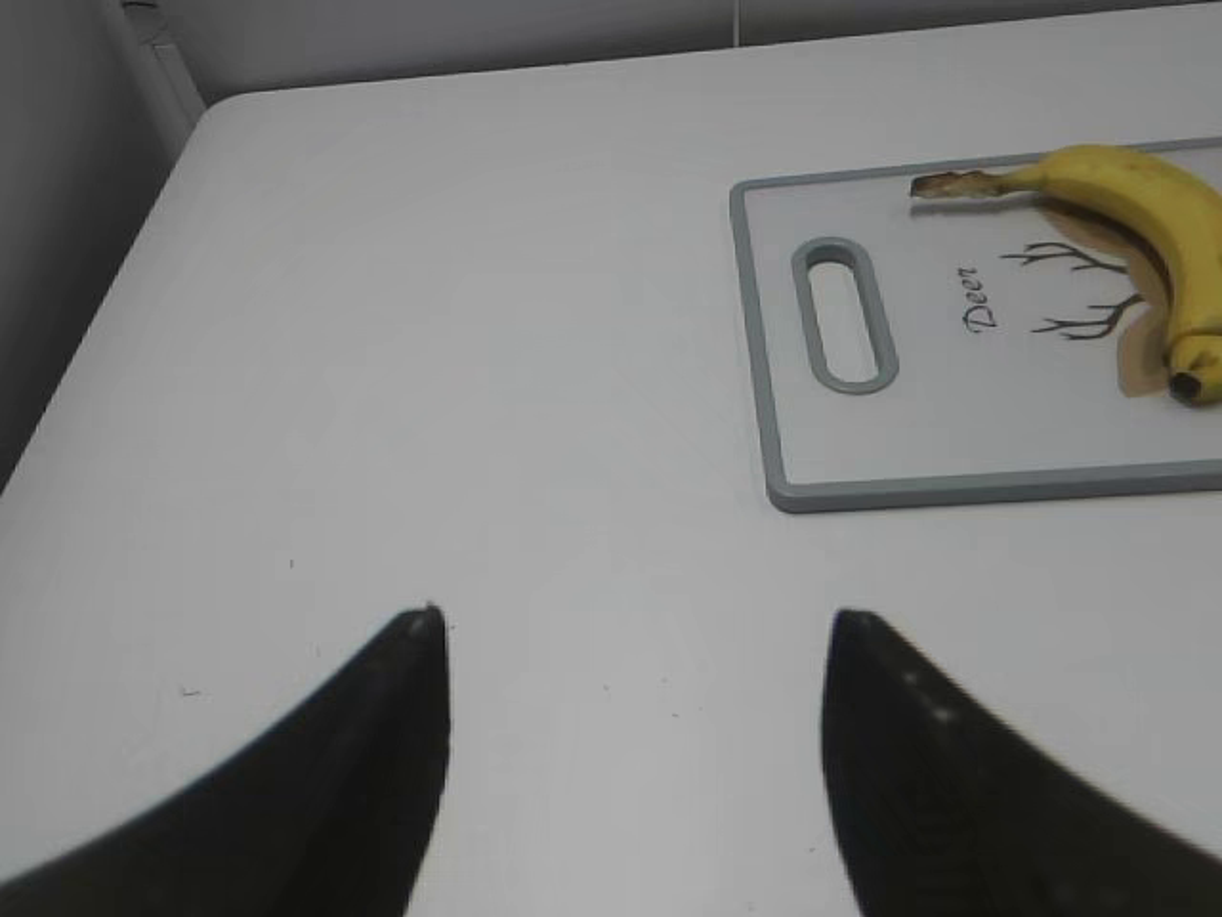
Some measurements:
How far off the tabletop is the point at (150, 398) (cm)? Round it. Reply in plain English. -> Measured up from the tabletop, the point at (150, 398) is at 0 centimeters.
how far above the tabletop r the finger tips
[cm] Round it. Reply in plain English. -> The fingertips are 22 centimeters off the tabletop.
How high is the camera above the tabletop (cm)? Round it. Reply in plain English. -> The camera is 34 centimeters above the tabletop.
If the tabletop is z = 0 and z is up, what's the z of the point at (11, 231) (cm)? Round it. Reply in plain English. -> Relative to the tabletop, the height of the point at (11, 231) is 3 centimeters.
